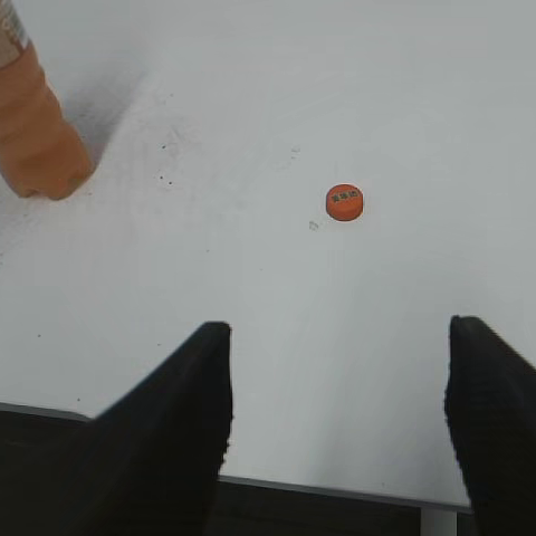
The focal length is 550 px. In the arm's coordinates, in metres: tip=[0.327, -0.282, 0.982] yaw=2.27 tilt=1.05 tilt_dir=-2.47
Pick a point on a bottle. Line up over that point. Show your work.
Bottle: at (40, 155)
Where the gripper would land: (313, 530)
Gap right in the image ≈ -0.200 m
Gap up in the image ≈ 0.238 m
Image right, in the arm's axes = (cos(yaw), sin(yaw)) = (cos(2.27), sin(2.27)) = (-0.644, 0.765)
Image up, in the arm's axes = (-sin(yaw), cos(yaw)) = (-0.765, -0.644)
Move = gap right · image right + gap up · image up = -0.200 · (-0.644, 0.765) + 0.238 · (-0.765, -0.644) = (-0.053, -0.306) m
Goal = tip + move = (0.327, -0.282) + (-0.053, -0.306) = (0.274, -0.588) m
Distance to move = √((-0.053)² + (-0.306)²) = 0.311 m
Lined up to begin with (within 0.02 m)? 0.311 ≥ 0.02, so no
